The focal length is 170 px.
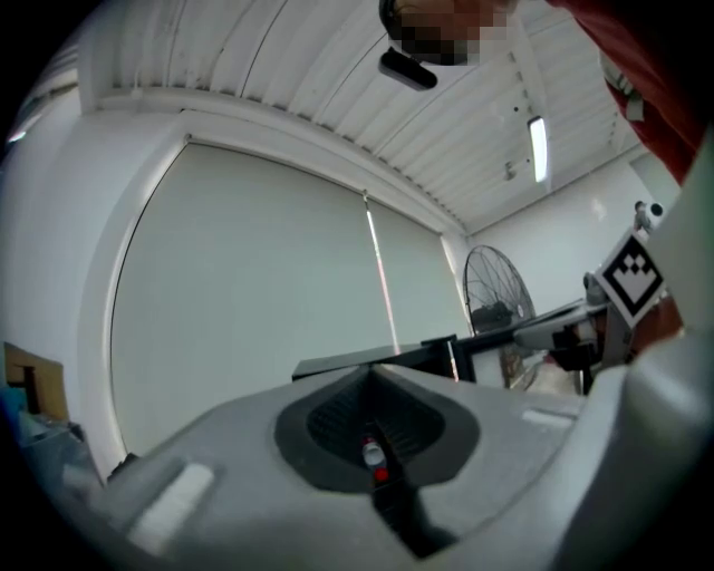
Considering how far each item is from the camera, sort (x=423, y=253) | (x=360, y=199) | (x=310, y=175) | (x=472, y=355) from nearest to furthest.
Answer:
(x=472, y=355) → (x=310, y=175) → (x=360, y=199) → (x=423, y=253)

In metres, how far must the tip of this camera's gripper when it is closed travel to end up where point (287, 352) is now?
0.893

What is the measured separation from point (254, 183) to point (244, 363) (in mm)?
1237

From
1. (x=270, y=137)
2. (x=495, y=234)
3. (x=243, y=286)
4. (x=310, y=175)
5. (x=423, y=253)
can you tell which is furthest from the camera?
(x=495, y=234)

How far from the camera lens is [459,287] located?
2.545 meters

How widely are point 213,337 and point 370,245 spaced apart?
1382mm

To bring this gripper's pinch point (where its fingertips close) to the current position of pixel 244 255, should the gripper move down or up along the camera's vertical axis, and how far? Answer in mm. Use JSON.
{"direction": "up", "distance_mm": 203}

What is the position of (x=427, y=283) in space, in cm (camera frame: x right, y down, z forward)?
(80.8, 2.9, 197.4)

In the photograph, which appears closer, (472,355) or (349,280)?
(472,355)

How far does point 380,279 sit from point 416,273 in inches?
24.56

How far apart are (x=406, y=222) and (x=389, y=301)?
134.4 centimetres

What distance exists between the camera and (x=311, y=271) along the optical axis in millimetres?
1103

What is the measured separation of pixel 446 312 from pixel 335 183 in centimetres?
204.1

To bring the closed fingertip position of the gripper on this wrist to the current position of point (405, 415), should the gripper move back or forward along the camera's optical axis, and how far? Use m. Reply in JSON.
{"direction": "back", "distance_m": 0.039}

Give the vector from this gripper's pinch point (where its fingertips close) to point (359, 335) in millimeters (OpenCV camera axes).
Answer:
(-22, 324, 1035)

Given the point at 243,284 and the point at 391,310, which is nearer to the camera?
the point at 243,284

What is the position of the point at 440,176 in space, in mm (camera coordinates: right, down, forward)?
(1137, -1527, 2081)

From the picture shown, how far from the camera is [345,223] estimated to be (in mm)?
1480

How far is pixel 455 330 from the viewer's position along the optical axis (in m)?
2.021

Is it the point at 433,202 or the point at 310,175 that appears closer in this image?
the point at 310,175

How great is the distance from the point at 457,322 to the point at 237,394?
8.127 feet

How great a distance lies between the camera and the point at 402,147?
1638 mm

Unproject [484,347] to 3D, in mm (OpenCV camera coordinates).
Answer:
(292, 157, 332)

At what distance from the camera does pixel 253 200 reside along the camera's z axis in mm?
1004

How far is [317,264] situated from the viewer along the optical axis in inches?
45.13

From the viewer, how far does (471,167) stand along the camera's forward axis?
6.255 feet

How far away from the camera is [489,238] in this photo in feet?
9.794
